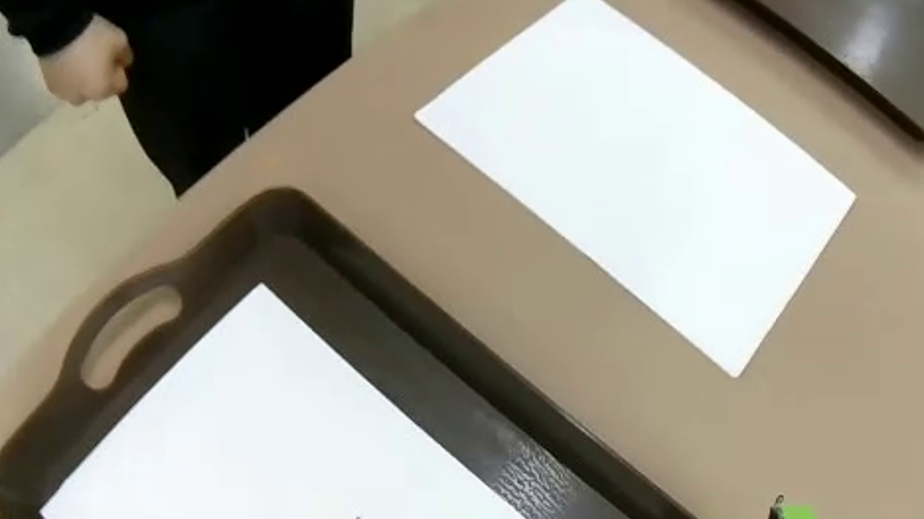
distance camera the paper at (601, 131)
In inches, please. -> The paper at (601, 131) sits about 21.1 in away.
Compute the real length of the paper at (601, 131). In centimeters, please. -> I'd say 29.8 cm.
